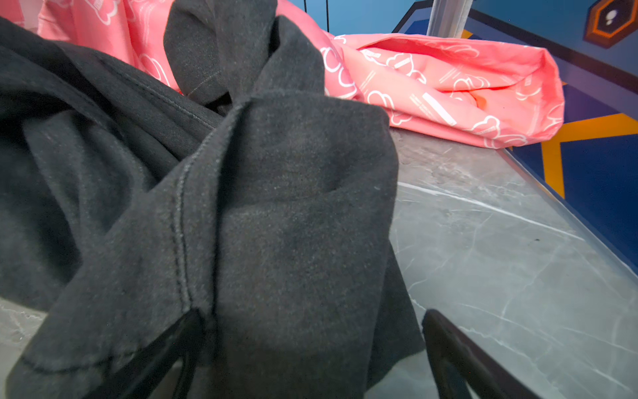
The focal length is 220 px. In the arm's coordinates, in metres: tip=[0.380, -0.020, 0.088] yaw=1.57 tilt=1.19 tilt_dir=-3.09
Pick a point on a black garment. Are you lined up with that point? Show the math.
Black garment: at (276, 190)
Going straight down, the gripper lands at: (323, 352)
Gap right in the picture: about -0.010 m
Gap up in the picture: about 0.037 m
Picture right, in the arm's axes = (cos(yaw), sin(yaw)) = (cos(1.57), sin(1.57)) = (0.001, 1.000)
Picture up, in the arm's axes = (-sin(yaw), cos(yaw)) = (-1.000, 0.001)
Move = gap right * picture right + gap up * picture up = -0.010 * (0.001, 1.000) + 0.037 * (-1.000, 0.001) = (-0.037, -0.010) m
Goal = tip + move = (0.380, -0.020) + (-0.037, -0.010) = (0.343, -0.030) m
Length of the move = sqrt((-0.037)^2 + (-0.010)^2) = 0.038 m
Lined up (within 0.02 m)? 0.038 >= 0.02, so no
